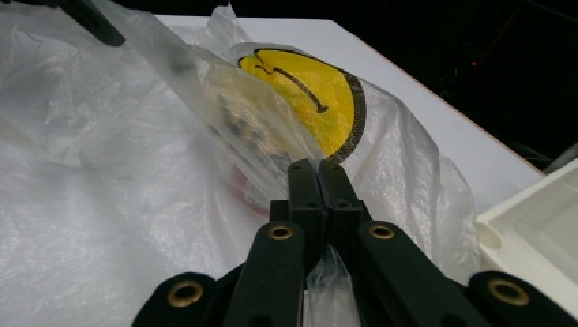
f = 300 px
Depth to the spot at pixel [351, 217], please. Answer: 8.0 centimetres
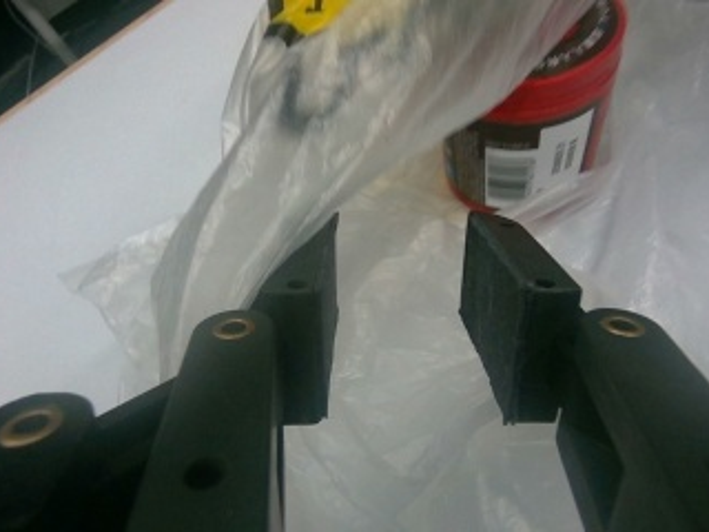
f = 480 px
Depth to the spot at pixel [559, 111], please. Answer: 15.7 centimetres
